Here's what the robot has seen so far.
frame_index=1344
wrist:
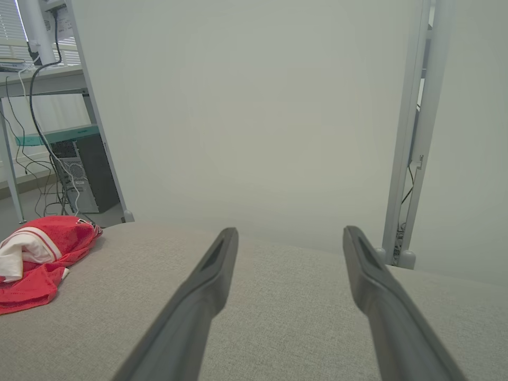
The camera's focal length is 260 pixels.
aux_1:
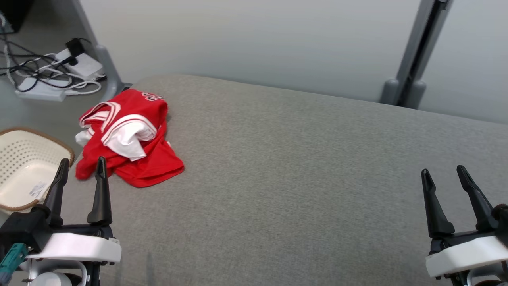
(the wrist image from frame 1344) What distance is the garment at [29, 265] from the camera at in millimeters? 455 millimetres
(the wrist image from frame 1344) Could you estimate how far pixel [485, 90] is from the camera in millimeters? 479 millimetres
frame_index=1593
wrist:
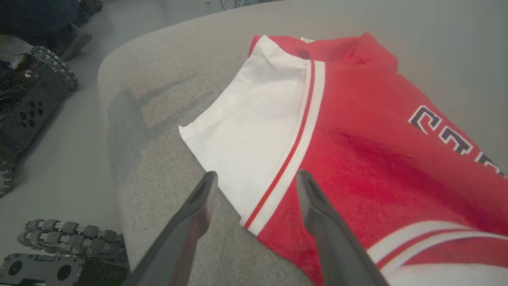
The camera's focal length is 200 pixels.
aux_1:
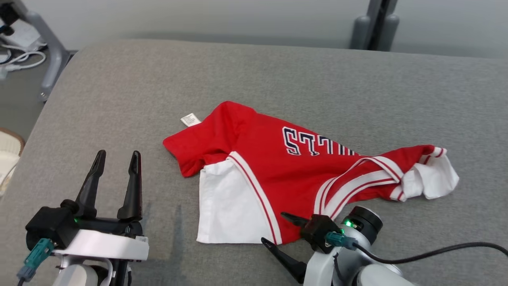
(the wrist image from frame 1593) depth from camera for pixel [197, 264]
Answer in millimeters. 147 millimetres
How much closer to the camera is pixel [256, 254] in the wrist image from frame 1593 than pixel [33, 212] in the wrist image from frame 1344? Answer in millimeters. 1775 millimetres
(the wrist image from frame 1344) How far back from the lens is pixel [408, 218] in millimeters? 633 millimetres
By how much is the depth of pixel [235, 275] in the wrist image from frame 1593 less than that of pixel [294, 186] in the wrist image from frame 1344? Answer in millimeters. 607 millimetres
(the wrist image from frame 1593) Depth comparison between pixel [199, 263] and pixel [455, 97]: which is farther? Pixel [455, 97]
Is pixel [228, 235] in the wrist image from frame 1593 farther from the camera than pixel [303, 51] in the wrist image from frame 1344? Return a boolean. False
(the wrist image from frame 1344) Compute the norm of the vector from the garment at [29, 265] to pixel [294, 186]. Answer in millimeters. 580 millimetres
